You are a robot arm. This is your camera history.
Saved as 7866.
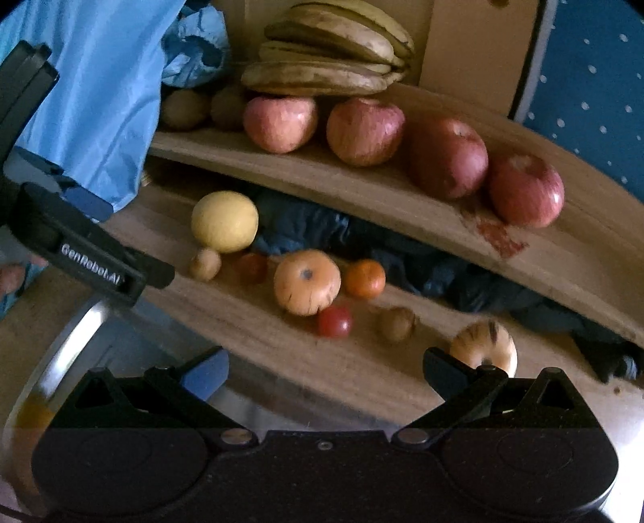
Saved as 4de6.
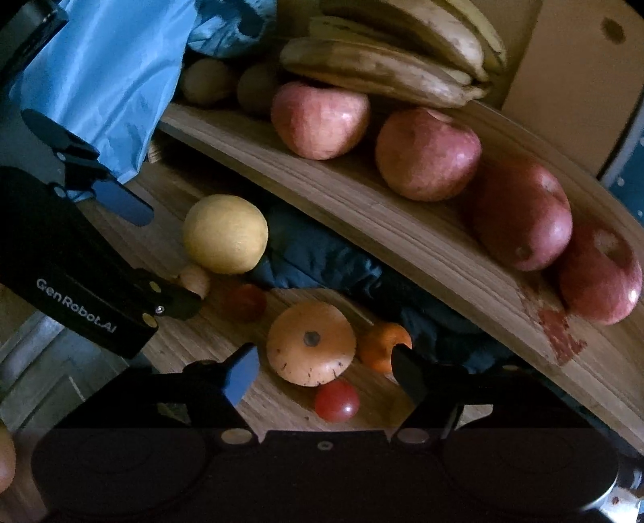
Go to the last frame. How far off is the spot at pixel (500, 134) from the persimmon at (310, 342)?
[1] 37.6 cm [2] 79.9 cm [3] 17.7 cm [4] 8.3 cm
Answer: 3
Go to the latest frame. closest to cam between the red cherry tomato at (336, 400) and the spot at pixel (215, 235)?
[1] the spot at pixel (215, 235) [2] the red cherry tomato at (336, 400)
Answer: 2
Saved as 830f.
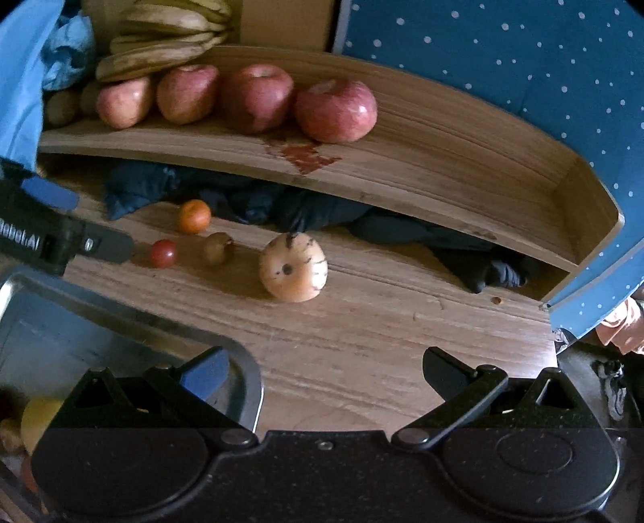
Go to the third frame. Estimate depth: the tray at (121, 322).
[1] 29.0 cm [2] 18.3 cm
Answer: 2
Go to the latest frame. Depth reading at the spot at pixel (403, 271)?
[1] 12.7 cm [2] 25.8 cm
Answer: 2
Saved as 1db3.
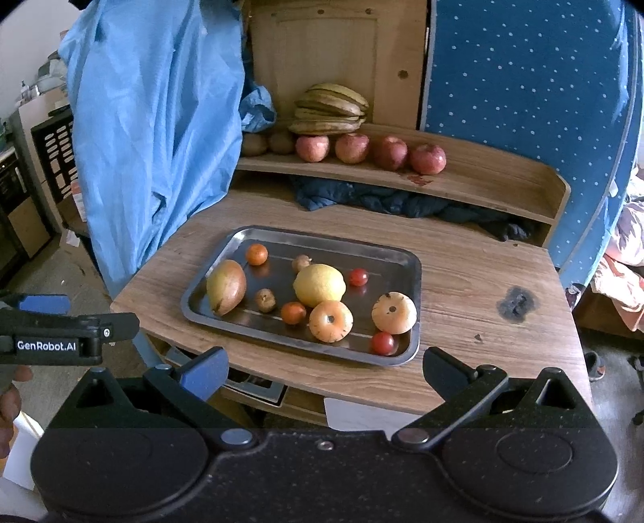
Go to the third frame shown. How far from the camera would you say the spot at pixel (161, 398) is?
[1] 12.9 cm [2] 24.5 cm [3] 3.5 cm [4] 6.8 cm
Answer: 4
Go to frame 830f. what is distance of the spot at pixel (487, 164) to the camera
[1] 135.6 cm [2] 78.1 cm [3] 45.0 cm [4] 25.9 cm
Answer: 4
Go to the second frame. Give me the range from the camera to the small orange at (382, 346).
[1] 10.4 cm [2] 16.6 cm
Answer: 2
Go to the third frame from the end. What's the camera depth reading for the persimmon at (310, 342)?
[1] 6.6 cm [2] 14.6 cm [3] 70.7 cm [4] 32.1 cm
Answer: 2
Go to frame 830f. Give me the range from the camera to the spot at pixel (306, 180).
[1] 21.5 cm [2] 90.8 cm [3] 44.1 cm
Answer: 1
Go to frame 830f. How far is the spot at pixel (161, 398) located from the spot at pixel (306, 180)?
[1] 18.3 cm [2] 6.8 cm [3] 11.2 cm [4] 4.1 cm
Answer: 1
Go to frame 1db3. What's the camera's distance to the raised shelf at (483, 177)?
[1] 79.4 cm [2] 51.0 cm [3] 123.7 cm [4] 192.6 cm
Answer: 2
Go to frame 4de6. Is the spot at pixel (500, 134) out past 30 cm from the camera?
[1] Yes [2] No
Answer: 2
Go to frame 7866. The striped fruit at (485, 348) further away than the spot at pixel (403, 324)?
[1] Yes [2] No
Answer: 2
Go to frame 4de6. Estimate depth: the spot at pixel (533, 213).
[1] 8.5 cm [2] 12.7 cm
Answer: 2
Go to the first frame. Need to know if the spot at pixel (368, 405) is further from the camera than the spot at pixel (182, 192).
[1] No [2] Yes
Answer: 1
